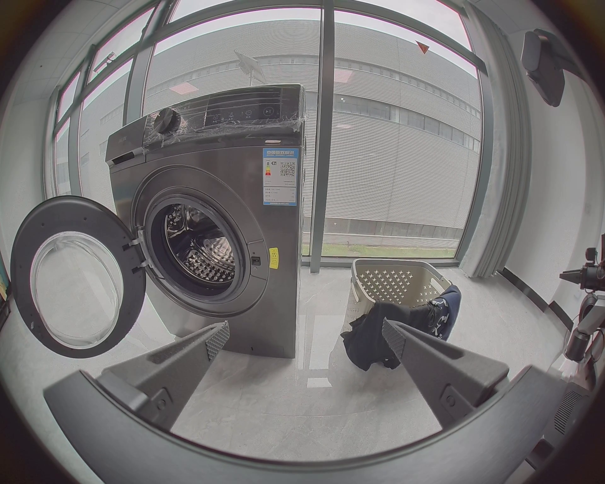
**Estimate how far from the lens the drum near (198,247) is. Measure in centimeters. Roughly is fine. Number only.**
67

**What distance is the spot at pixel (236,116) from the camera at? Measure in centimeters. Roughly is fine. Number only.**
24

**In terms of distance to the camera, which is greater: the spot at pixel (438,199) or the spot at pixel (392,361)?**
spot at pixel (438,199)

